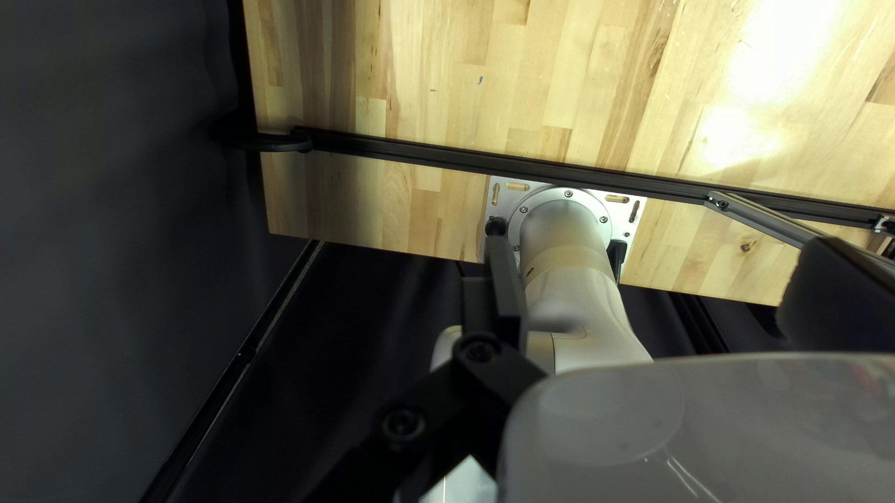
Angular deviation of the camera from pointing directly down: 33 deg
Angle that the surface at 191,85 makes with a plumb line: 3 deg
